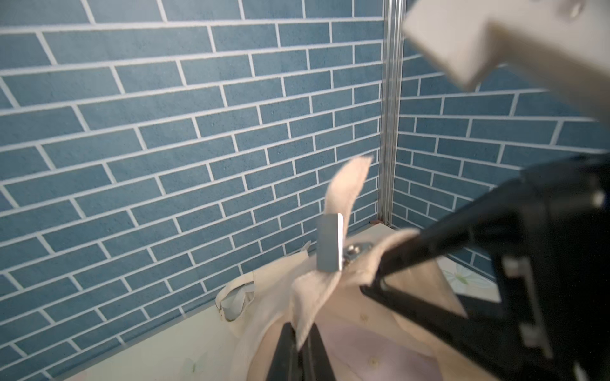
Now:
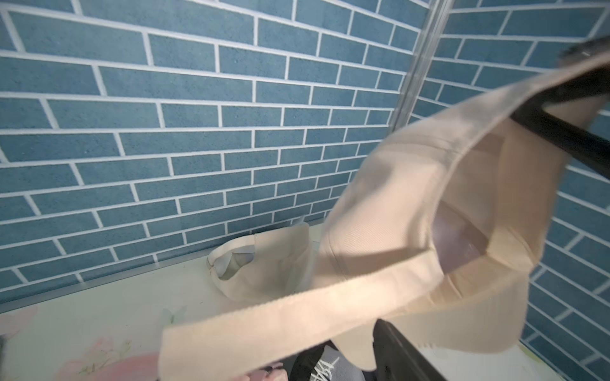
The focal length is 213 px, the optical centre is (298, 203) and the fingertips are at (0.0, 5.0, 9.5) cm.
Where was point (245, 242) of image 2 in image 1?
[244, 280]
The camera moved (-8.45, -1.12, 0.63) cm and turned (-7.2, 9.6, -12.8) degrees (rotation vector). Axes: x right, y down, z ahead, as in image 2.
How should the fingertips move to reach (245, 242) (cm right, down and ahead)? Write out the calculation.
Match in image 1: (244, 280)
Lens distortion: small
Without the rotation = (244, 280) rotated by (7.2, -9.6, 12.8) degrees = (193, 237)
Parallax in x = 193 − 245 = -52 px
Pixels from centre = 193 − 298 = -105 px
Depth = (focal length × move right − pixels from centre × move ahead) / parallax = (213 × (-8.45) − (-105) × 0.63) / (-52) = (-1799.85 − (-66.15)) / (-52) = -1733.7 / (-52) = 33.3 cm
Right of the camera ≈ -8.2 cm
Down from the camera ≈ 5.6 cm
From the fingertips = (right, down, depth) − fingertips = (-8.2, 5.6, 33.3) − (0.0, 5.0, 9.5) = (-8.2, 0.6, 23.8) cm
Between the fingers? no
